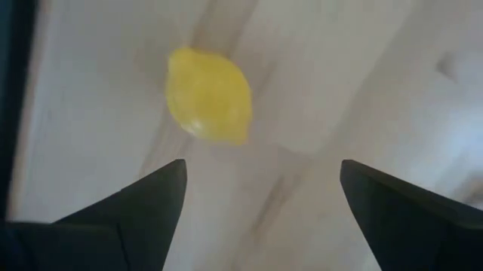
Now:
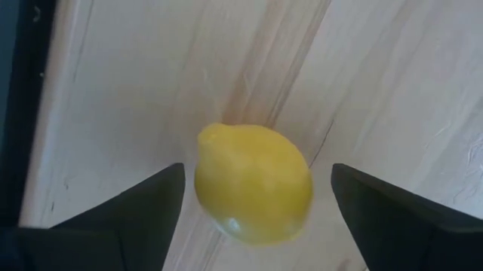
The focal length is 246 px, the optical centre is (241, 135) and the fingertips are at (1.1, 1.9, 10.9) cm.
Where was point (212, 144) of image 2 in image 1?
[180, 67]
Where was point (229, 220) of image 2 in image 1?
[192, 123]
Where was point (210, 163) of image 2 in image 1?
[179, 80]
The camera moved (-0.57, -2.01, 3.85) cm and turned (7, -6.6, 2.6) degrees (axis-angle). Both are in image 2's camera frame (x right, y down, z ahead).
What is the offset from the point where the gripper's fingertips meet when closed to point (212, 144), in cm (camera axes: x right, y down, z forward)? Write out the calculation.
Same point in image 1: (180, 67)
Lens distortion: small
Corrected for the turn = (180, 67) rotated by (-7, 6.6, -2.6) degrees = (208, 102)
Shift in y = 102 − 144 = -42 px
Pixels from centre = 102 − 135 = -33 px
Depth = (focal length × move down − pixels from centre × move ahead) / shift = (246 × (-2.01) − (-33) × 3.85) / (-42) = (-494.46 − (-127.05)) / (-42) = -367.41 / (-42) = 8.7 cm
Right of the camera = (x − centre x) × depth / focal length = (212 − 241) × 8.7 / 246 = -1.0 cm
Down from the camera = (y − centre y) × depth / focal length = (144 − 135) × 8.7 / 246 = 0.3 cm
From the fingertips = (right, down, depth) − fingertips = (-1.0, 0.3, 8.7) − (1.1, 1.9, 10.9) = (-2.1, -1.6, -2.2) cm
Is that point where the fingertips would close? no
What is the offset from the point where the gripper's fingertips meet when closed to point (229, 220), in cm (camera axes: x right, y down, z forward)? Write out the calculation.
Same point in image 1: (192, 123)
Lens distortion: small
Corrected for the turn = (192, 123) rotated by (-7, 6.6, -2.6) degrees = (221, 155)
Shift in y = 155 − 220 = -65 px
Pixels from centre = 155 − 135 = 20 px
Depth = (focal length × move down − pixels from centre × move ahead) / shift = (246 × (-2.01) − 20 × 3.85) / (-65) = (-494.46 − 77) / (-65) = -571.46 / (-65) = 8.8 cm
Right of the camera = (x − centre x) × depth / focal length = (229 − 241) × 8.8 / 246 = -0.4 cm
Down from the camera = (y − centre y) × depth / focal length = (220 − 135) × 8.8 / 246 = 3.0 cm
From the fingertips = (right, down, depth) − fingertips = (-0.4, 3.0, 8.8) − (1.1, 1.9, 10.9) = (-1.5, 1.1, -2.1) cm
Is that point where the fingertips would close? yes
